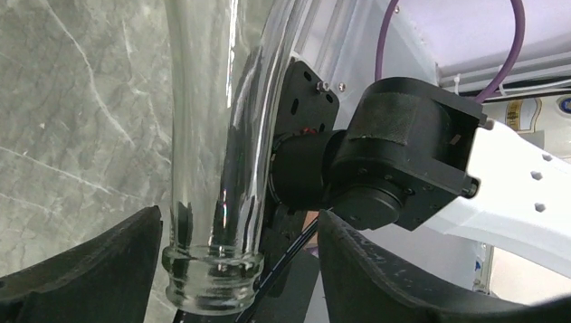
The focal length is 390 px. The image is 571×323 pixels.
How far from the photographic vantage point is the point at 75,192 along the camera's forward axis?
0.716 ft

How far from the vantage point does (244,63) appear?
4.54 inches

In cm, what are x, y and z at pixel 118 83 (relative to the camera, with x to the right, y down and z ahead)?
(-10.6, -5.0, 24.2)

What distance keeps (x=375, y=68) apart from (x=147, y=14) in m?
0.266

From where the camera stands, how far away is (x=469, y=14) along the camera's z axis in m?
0.503

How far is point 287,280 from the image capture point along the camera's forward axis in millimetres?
331

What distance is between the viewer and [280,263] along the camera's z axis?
319 mm

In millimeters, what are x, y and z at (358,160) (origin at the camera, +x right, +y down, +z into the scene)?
(41, 0, 227)

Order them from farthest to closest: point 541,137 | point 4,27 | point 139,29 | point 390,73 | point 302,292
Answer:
point 541,137, point 390,73, point 302,292, point 139,29, point 4,27

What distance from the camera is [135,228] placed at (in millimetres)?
114

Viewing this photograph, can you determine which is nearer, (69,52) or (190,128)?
(190,128)

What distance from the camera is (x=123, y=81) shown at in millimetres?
244

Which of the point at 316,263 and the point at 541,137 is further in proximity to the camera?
the point at 541,137

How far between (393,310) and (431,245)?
505mm

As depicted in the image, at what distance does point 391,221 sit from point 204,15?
0.167m

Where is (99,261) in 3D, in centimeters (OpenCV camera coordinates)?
(-4.3, 2.3, 8.7)

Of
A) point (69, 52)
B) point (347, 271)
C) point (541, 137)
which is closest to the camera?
point (347, 271)

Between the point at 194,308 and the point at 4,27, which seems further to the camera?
the point at 4,27

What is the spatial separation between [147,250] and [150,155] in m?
0.141

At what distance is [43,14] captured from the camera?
21.2cm

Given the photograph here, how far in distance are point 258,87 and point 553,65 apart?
1.696 feet

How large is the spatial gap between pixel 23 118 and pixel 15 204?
0.047 metres

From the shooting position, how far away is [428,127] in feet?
0.759
